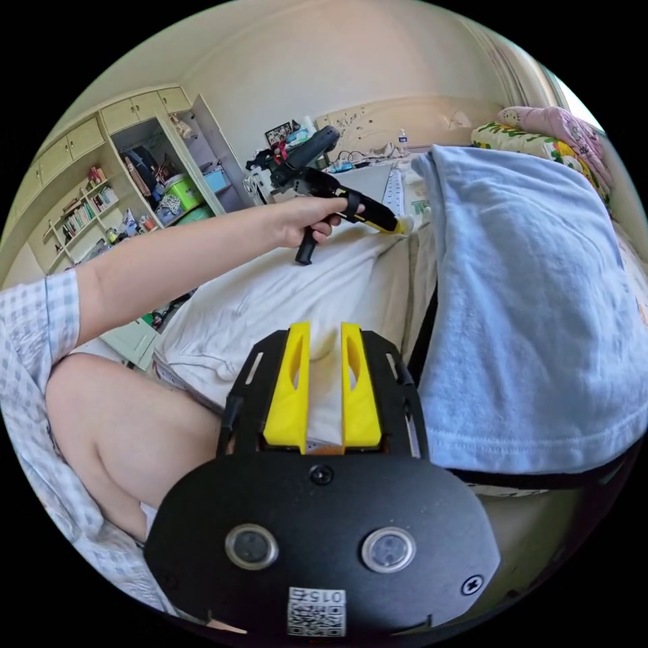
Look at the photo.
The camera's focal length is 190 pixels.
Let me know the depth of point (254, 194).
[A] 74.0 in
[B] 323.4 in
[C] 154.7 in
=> A
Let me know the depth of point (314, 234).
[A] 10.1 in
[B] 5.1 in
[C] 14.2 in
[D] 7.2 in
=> A
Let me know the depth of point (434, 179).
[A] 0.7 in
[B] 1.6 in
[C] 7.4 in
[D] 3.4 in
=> C
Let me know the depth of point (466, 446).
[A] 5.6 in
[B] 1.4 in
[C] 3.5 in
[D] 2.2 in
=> C
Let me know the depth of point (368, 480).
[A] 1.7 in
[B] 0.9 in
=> A
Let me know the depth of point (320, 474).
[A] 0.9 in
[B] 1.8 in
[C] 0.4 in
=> B
